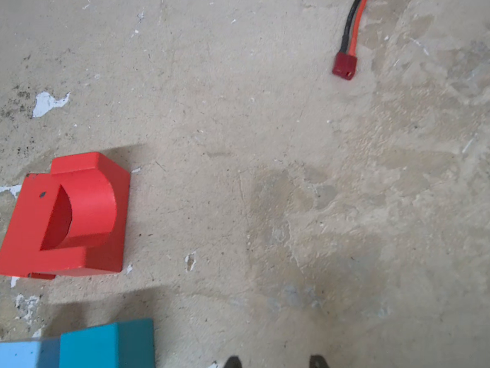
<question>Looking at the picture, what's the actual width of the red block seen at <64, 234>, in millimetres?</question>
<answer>I'd estimate 70 millimetres.</answer>
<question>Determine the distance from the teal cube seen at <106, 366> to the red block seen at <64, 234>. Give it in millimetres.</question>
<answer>Approximately 93 millimetres.</answer>
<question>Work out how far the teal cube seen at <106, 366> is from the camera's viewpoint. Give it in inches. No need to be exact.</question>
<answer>Roughly 5 inches from the viewpoint.</answer>
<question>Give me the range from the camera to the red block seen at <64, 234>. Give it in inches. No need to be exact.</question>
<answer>Depth: 7 inches.</answer>
